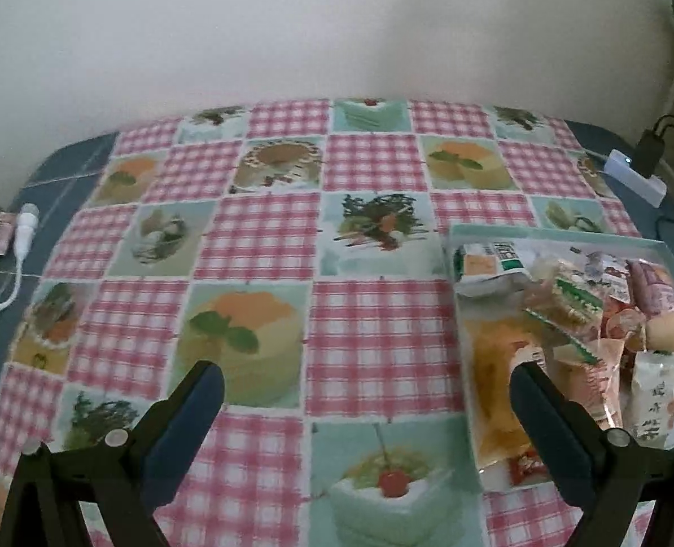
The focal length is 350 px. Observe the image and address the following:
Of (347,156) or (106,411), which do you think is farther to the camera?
(347,156)

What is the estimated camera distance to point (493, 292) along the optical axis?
0.256 m

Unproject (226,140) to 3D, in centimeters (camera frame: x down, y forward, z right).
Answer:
(-19.4, 47.0, -16.6)

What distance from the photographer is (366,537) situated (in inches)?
7.01

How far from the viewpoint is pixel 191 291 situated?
313mm

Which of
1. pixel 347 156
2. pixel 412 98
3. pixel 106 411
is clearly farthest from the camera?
pixel 412 98

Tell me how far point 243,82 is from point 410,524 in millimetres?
627

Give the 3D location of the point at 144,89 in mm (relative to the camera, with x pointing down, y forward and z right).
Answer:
(-340, 513, -370)

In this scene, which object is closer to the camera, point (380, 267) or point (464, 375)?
point (464, 375)

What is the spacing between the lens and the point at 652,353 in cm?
18.9

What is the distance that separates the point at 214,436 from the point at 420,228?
27.3cm

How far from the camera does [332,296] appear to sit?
0.302m

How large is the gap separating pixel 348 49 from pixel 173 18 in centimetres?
31.1

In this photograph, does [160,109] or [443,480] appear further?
[160,109]

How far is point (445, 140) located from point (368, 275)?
25.9 cm

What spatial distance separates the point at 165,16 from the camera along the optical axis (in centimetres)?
41.4

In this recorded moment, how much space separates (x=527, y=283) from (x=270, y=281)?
0.734 ft

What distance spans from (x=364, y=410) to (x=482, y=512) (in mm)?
115

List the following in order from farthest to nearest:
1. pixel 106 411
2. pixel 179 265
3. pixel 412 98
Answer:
pixel 412 98 > pixel 179 265 > pixel 106 411

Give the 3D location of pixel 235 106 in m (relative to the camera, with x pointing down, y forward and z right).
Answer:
(-0.272, 0.508, -0.171)

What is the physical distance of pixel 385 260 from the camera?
0.324 meters

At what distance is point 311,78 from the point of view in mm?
505

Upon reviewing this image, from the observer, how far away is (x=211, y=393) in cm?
9.9
